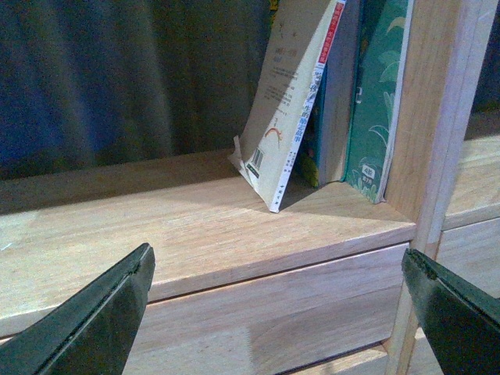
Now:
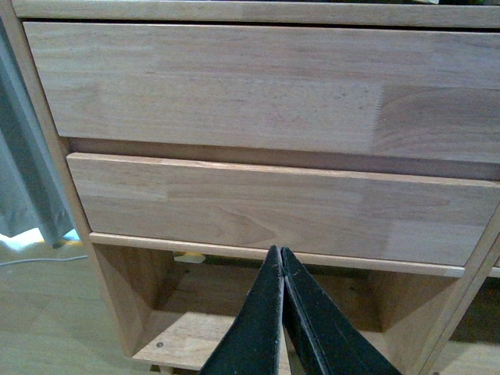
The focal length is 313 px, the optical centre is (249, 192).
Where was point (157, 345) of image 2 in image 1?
out of view
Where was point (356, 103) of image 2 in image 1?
[224, 348]
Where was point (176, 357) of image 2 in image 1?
out of view
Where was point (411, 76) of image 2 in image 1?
[273, 311]
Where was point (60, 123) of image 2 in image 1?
out of view
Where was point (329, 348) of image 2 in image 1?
on the gripper
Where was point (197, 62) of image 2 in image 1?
out of view
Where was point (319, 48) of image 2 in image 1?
[161, 320]
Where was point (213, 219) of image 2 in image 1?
out of view
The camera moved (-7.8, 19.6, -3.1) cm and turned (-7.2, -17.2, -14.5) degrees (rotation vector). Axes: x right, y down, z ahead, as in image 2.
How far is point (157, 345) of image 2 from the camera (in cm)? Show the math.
Match in image 1: out of view, so can't triangulate
Depth: about 67.3 cm
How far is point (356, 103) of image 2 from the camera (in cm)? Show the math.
Match in image 1: (224, 348)
Lens distortion: small
Corrected for the turn = (224, 348) rotated by (7.2, 17.2, 14.5) degrees = (285, 303)
Parallax in y = 303 - 103 = 200 px
Pixels from centre = 303 - 192 = 111 px
Depth = (focal length * move down - pixels from centre * move ahead) / parallax = (313 * 19.6 - 111 * (-3.1)) / 200 = (6134.8 - (-344.1)) / 200 = 6478.9 / 200 = 32.4 cm
